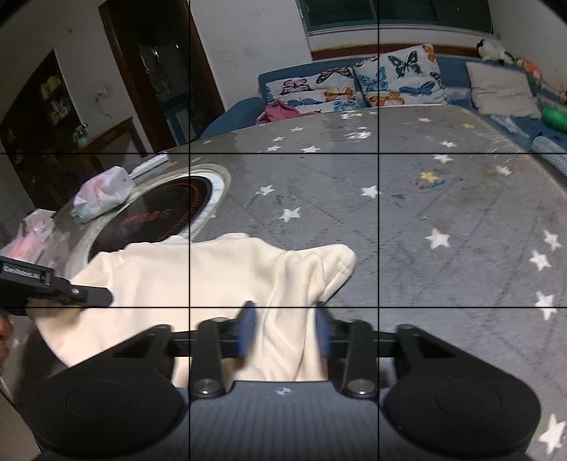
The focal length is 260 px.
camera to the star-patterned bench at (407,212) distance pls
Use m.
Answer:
About 0.223 m.
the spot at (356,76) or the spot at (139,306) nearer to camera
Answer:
The spot at (139,306).
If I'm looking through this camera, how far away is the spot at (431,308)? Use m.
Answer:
About 0.151 m.
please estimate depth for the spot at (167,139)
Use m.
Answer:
About 2.322 m.
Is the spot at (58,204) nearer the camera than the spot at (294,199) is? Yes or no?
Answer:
No.
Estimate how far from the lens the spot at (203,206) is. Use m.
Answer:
About 0.336 m.
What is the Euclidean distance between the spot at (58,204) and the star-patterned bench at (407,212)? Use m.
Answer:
About 2.874 m.
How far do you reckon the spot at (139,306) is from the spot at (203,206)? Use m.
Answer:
About 0.190 m.
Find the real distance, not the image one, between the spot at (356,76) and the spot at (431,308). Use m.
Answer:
About 1.768 m.
